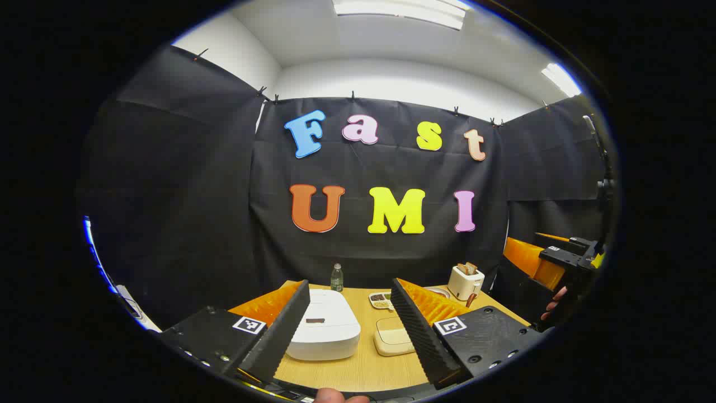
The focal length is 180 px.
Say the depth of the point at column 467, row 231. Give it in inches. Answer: About 36.7 inches from the camera.
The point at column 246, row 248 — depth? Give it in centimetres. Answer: I'd estimate 85.4 centimetres.
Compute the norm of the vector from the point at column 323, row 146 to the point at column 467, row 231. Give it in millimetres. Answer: It's about 1041 millimetres.
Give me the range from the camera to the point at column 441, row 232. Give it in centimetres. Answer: Estimated at 95.9 centimetres.
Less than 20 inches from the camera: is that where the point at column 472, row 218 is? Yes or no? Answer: no
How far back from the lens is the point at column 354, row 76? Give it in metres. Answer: Around 1.042 metres.
